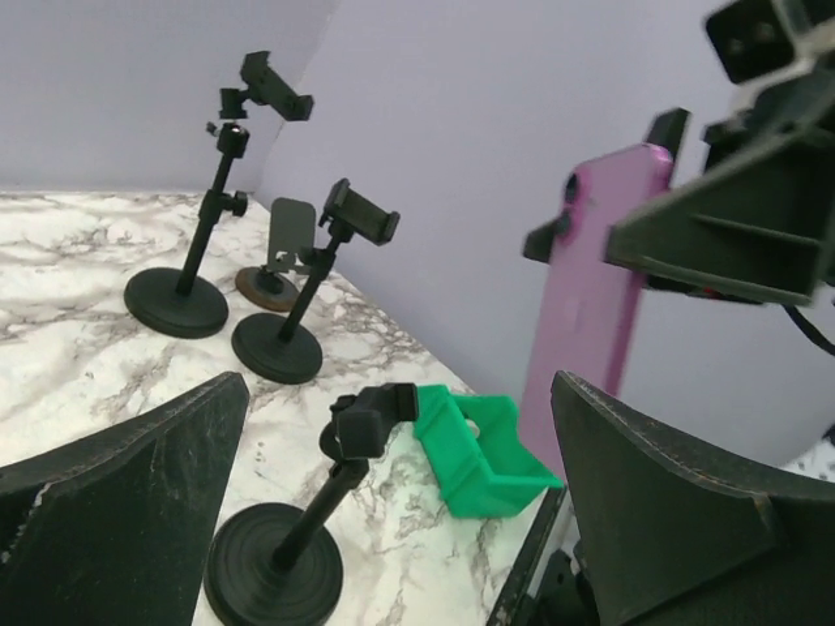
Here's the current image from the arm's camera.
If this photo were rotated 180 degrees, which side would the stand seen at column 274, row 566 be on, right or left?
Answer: right
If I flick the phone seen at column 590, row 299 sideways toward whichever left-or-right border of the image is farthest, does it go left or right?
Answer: left
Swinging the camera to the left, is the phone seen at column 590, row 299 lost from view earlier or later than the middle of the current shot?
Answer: earlier
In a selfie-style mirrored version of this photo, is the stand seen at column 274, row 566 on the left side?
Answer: no
